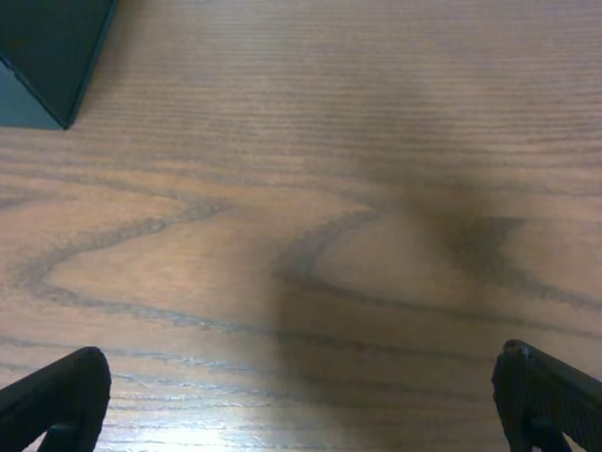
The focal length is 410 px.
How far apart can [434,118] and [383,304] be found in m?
0.117

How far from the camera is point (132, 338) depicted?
0.199 m

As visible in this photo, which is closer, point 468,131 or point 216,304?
point 216,304

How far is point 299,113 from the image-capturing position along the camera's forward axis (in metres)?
0.246

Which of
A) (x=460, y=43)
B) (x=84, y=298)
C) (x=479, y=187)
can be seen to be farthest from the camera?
(x=460, y=43)

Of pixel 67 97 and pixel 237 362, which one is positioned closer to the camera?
pixel 237 362

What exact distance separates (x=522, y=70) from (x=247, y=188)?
0.617 feet

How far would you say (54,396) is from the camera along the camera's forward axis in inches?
2.98

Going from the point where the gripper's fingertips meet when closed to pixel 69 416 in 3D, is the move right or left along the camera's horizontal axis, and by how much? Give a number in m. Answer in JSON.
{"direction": "left", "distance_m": 0.046}

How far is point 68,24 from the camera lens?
0.768 feet

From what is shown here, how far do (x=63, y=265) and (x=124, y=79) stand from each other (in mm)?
124

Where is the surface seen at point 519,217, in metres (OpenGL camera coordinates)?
(0.118, 0.004, -0.220)

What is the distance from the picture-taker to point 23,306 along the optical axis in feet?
0.672

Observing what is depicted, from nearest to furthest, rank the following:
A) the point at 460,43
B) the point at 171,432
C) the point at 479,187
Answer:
the point at 171,432 → the point at 479,187 → the point at 460,43

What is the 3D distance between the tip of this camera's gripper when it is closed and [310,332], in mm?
106

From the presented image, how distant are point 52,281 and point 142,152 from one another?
0.086 meters

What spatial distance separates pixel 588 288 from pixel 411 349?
9.7 cm

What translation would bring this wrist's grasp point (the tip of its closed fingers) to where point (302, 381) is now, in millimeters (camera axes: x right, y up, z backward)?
(3, -39, -97)

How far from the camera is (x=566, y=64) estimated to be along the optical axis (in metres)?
0.258

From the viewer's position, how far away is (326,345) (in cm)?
19.7

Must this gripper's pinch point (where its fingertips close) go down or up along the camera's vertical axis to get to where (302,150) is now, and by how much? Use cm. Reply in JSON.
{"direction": "up", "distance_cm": 7.9}

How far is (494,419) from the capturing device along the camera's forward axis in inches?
7.28

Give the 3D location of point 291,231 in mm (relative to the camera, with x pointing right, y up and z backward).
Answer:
(-5, -3, -219)

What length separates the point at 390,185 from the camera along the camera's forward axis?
228 mm

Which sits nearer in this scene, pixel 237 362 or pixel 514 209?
pixel 237 362

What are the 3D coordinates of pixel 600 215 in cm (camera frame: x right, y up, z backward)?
(16.1, 0.6, -22.0)

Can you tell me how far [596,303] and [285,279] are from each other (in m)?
0.156
